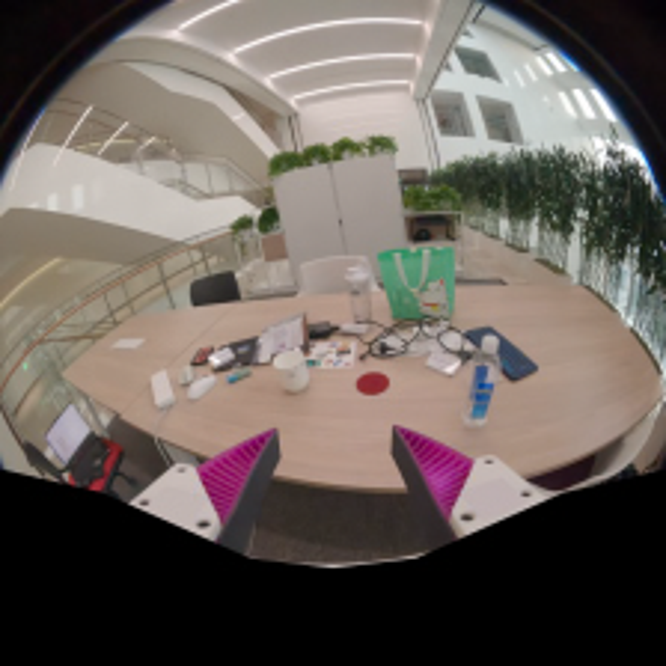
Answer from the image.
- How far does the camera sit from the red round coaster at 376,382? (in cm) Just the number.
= 69.2
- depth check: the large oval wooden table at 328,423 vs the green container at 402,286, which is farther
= green container
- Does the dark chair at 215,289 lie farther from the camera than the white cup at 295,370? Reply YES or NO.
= YES
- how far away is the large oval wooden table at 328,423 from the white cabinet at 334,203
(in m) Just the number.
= 2.868
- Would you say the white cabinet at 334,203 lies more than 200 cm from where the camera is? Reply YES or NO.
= YES
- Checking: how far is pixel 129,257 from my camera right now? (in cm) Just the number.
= 282.3
